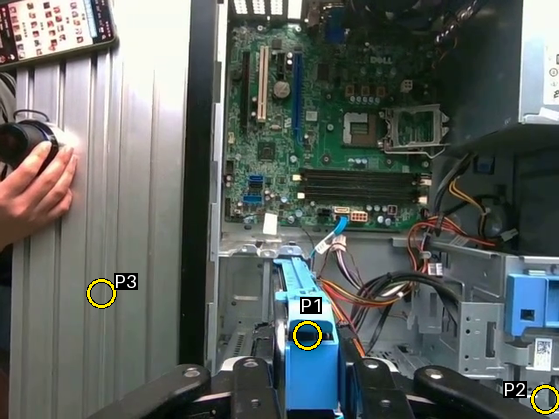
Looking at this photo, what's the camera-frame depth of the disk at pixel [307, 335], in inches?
The disk at pixel [307, 335] lies at roughly 5.4 inches from the camera.
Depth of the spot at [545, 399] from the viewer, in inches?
The distance between the camera and the spot at [545, 399] comes out to 10.8 inches.
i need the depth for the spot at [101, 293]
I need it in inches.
Along the camera's viewing axis, the spot at [101, 293] is 17.1 inches out.
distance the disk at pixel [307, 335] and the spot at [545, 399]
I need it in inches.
The direct distance between the disk at pixel [307, 335] and the spot at [545, 399] works out to 10.4 inches.
